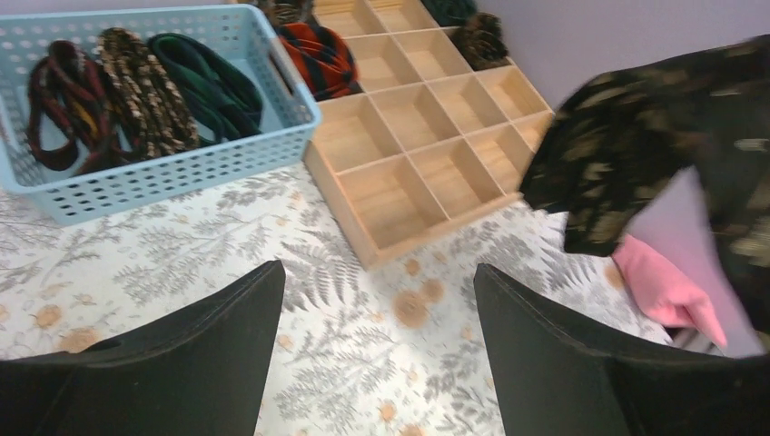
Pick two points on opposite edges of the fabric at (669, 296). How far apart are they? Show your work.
True size ~ 7.8 cm
Opposite edges: (651, 318), (686, 277)
Apparent size = sqrt((686 - 651)**2 + (318 - 277)**2) = 54 px
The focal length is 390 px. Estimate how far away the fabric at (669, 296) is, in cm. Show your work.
Distance = focal length * true size / apparent size = 390 * 7.8 / 54 = 56.3 cm
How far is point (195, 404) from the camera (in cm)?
8.0
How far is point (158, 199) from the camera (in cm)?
42.7
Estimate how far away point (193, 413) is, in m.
0.08
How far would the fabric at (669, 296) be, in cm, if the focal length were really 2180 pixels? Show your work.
Distance = focal length * true size / apparent size = 2180 * 7.8 / 54 = 314.9 cm
